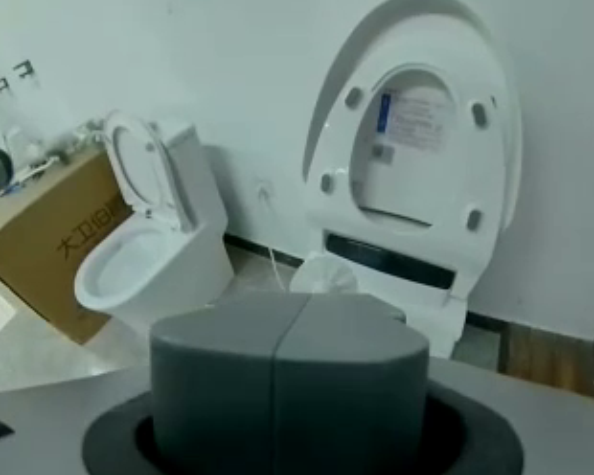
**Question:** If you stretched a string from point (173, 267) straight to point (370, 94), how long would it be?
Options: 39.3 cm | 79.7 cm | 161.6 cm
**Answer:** 79.7 cm

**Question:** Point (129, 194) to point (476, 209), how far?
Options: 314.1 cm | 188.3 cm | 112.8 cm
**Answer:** 112.8 cm

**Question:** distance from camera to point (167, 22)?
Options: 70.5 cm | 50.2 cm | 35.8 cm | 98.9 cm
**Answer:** 70.5 cm

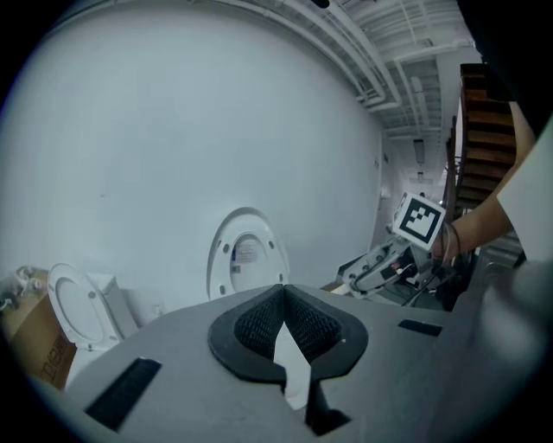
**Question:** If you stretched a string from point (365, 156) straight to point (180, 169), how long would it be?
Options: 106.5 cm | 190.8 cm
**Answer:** 190.8 cm

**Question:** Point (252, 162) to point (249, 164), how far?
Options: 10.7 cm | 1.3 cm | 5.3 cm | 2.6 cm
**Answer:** 2.6 cm

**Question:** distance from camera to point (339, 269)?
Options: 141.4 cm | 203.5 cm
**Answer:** 141.4 cm

